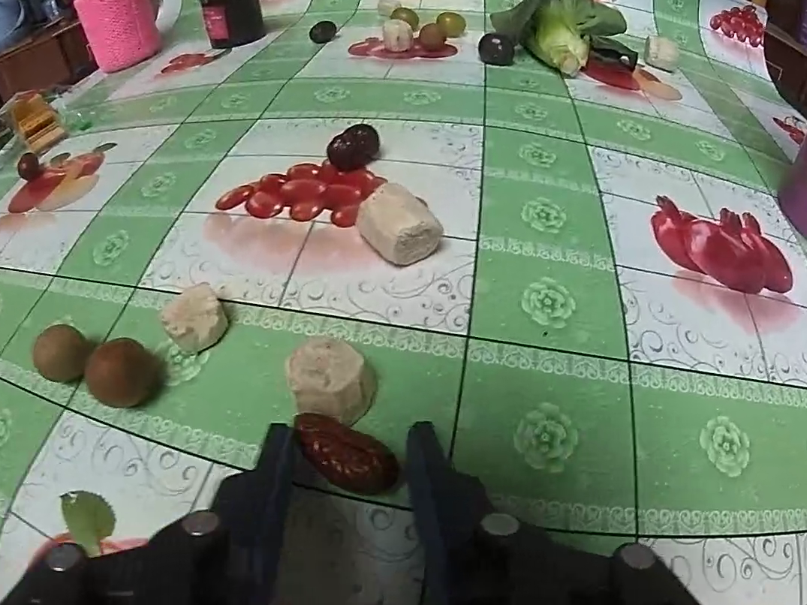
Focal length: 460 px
> Is it true that the dark date-like fruit @ (495, 49) is closer to the camera than the beige round chunk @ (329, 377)?
no
> Which way do you tap the beige round chunk, right or left in this view, to close the gap between it and the dark date-like fruit @ (495, 49)?
right
> Is the dark date-like fruit @ (495, 49)'s pixel column index in the image lower than the wrinkled dark date's?
no
> A graduated filter darkens the photo progressively toward its top edge. Which of the wrinkled dark date or the dark date-like fruit @ (495, 49) gets darkened more?
the dark date-like fruit
> Dragging both straight at the camera, does the dark date-like fruit @ (495, 49) reach it before the beige round chunk?
no
